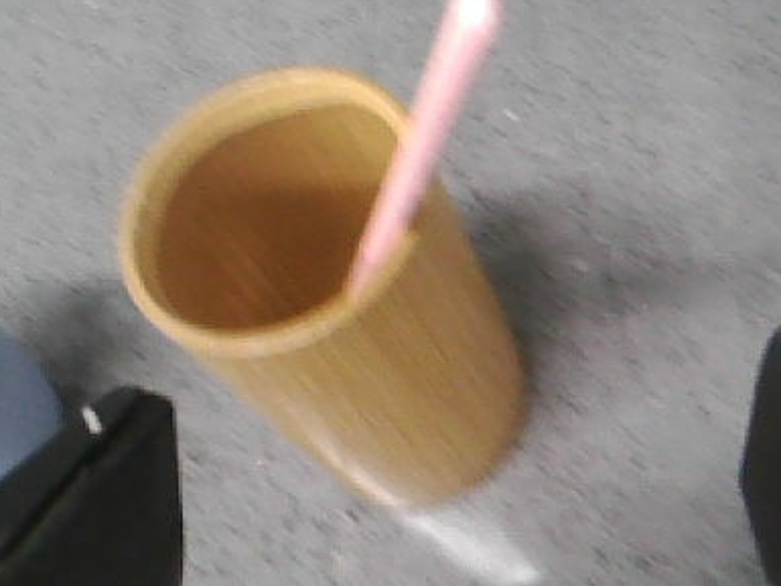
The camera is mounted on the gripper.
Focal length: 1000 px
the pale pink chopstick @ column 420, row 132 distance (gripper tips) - 0.09 m
